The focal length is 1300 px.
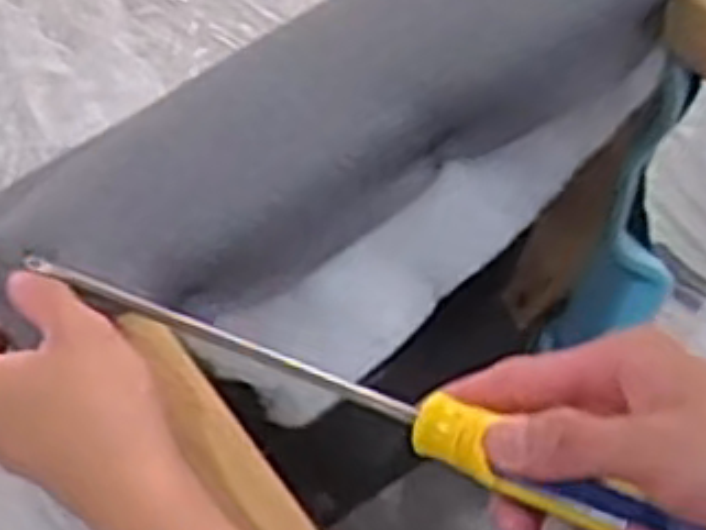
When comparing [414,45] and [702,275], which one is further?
[702,275]

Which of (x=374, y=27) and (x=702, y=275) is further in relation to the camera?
(x=702, y=275)

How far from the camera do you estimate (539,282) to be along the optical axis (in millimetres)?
924

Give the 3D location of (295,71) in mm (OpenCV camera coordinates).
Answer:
(-26, -89, 596)

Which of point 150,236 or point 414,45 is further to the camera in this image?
point 414,45

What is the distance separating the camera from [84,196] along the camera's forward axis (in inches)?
22.35

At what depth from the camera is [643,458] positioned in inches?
16.89

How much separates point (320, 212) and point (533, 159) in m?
0.11

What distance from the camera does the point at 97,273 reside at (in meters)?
0.54

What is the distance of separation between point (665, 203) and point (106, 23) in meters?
0.54

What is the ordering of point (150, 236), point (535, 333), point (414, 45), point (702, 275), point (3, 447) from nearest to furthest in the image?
point (3, 447)
point (150, 236)
point (414, 45)
point (535, 333)
point (702, 275)

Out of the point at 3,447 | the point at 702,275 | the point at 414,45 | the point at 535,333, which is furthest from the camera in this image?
the point at 702,275

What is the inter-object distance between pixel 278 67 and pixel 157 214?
3.77 inches

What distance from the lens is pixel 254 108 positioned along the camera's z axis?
23.09 inches

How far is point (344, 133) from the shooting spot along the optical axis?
582 millimetres

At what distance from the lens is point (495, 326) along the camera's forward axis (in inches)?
37.22

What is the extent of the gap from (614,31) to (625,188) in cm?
19.5

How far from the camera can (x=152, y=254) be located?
550 millimetres

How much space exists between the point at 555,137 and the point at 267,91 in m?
0.14

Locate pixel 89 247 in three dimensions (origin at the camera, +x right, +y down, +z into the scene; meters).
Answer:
(-0.112, -0.008, 0.545)

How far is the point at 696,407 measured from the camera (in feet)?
1.41

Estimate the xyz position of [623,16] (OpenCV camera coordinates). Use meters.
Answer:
(0.128, -0.118, 0.634)

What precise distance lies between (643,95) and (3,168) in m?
0.66
